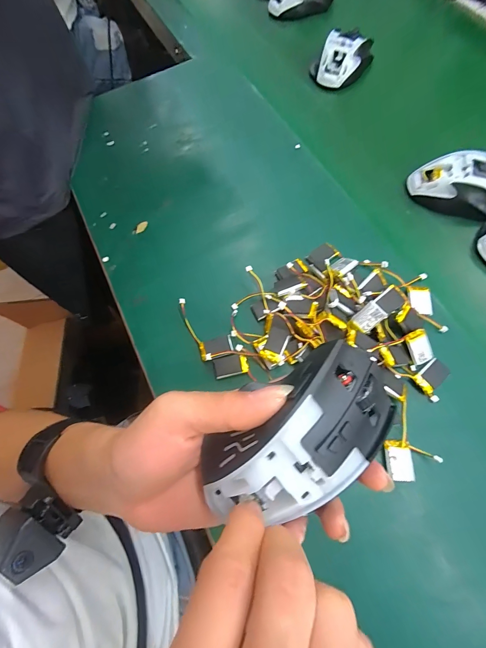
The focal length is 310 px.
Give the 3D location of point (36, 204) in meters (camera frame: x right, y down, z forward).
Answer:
(-0.259, -0.150, 0.394)

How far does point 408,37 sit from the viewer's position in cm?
61.5

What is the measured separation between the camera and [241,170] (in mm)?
418

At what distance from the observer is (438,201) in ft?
1.213

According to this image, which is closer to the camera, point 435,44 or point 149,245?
point 149,245

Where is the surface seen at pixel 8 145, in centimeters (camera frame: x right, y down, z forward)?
(-26.1, -19.9, 35.0)

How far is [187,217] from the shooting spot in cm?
39.6

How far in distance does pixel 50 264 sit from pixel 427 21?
0.808 meters

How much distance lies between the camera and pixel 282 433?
0.471 ft

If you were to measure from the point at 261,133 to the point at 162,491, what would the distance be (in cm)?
43.4

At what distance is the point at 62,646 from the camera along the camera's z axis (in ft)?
0.792

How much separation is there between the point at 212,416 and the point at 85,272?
1.515 ft

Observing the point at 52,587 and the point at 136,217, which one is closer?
the point at 52,587

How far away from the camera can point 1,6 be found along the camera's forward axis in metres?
0.281

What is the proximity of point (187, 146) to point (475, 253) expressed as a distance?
0.386 metres

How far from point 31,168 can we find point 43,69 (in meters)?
0.110

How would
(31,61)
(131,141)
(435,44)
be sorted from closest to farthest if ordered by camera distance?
(31,61) → (131,141) → (435,44)

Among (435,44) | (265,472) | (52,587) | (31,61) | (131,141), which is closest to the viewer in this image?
(265,472)

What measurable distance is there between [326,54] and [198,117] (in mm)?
210

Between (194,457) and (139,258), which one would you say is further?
(139,258)

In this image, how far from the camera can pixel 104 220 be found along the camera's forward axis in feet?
1.297

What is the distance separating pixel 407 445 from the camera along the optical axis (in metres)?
0.269

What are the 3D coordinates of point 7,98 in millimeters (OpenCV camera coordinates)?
(-245, -234, 327)
